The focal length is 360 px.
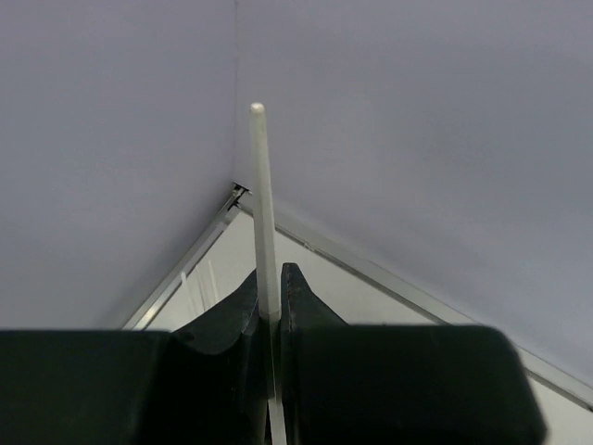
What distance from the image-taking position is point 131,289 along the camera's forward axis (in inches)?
15.30

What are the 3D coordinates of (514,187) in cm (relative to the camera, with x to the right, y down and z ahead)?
(18.0, -3.3, 29.2)

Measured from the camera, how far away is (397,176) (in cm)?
34.8

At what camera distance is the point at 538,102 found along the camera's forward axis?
0.775ft

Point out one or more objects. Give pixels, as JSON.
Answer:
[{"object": "pale chopstick", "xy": [261, 205]}]

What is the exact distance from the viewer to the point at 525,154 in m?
0.267

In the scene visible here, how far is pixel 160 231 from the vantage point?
15.32 inches

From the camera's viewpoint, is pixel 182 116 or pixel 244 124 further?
pixel 244 124

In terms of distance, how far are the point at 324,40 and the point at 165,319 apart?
31.3 cm

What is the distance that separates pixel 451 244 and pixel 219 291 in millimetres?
258

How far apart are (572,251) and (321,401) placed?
368 mm

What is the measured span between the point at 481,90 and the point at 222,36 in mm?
213

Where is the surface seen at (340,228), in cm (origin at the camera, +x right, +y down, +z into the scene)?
(6.0, 0.1, 45.9)

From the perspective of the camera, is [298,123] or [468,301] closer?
[298,123]

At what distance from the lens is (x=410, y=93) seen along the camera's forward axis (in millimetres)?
278

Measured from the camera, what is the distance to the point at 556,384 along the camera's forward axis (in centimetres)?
42.0

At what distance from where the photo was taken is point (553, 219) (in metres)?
0.294

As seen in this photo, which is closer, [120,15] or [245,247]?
[120,15]
